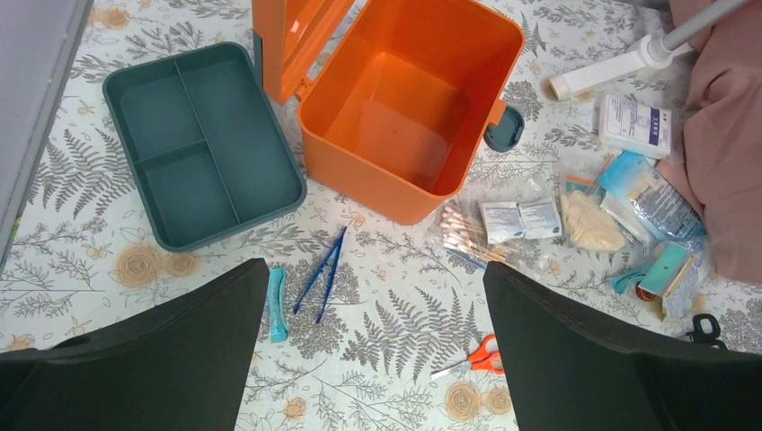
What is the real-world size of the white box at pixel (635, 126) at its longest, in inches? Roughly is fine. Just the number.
4
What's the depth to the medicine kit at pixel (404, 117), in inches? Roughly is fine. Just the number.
19
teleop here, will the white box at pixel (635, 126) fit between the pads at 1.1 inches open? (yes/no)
no
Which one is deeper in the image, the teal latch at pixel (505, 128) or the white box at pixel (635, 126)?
white box
